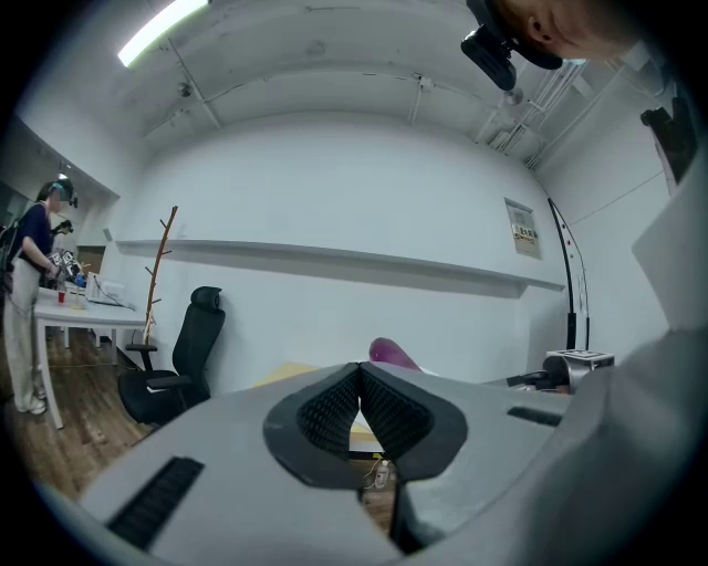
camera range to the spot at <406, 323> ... 1.13 metres
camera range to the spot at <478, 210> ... 1.14 metres
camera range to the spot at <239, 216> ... 1.08 metres
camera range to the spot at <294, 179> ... 1.15 metres
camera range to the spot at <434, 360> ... 1.09 metres
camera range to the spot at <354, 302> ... 1.16 metres
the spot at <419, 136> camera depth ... 1.29 metres
